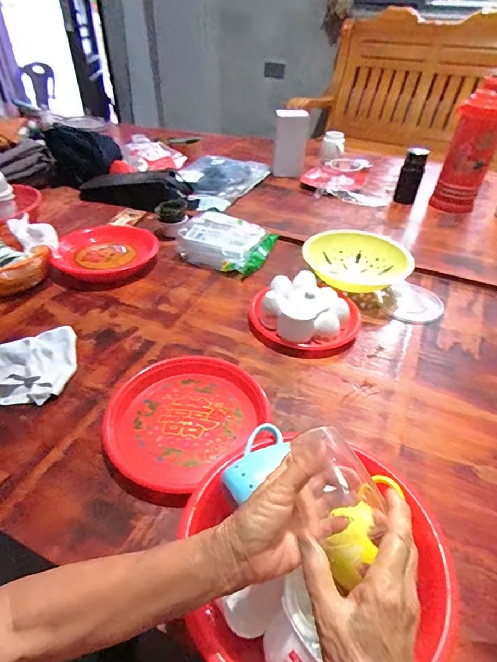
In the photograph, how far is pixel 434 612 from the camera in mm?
351

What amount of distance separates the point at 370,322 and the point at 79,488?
635mm

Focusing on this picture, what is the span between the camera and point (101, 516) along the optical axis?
0.505 meters

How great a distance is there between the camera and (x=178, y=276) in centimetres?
96.2

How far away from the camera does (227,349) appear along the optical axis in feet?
2.474

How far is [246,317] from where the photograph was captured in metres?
0.833

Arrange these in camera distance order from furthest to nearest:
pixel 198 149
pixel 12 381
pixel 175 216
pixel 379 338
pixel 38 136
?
pixel 198 149 > pixel 38 136 > pixel 175 216 > pixel 379 338 > pixel 12 381

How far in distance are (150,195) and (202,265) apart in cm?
48.6

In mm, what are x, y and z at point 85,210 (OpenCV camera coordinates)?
(-495, -364, 1175)

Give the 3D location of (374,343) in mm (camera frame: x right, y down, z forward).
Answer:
(253, 25, 780)

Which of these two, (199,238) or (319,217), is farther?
(319,217)

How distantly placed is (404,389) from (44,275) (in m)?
0.816

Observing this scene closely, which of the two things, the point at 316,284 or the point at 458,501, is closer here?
the point at 458,501

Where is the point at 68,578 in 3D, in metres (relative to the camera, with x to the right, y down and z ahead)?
(-0.148, 0.204, 0.304)

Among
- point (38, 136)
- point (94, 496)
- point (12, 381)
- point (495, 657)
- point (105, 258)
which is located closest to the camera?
point (495, 657)

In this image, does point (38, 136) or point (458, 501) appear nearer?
point (458, 501)

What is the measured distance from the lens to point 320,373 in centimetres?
71.8

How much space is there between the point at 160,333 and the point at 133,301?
0.130 metres

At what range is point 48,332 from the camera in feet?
2.489

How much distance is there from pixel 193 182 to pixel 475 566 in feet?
4.047

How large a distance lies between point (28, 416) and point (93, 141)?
1.002m

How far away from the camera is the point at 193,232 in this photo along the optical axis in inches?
38.96

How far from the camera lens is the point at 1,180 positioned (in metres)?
0.994
